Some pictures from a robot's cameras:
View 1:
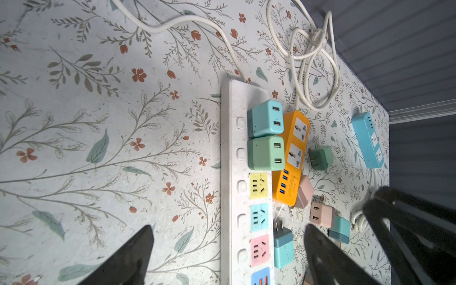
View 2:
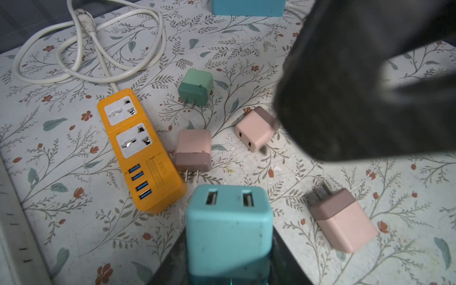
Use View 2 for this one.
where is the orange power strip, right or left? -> left
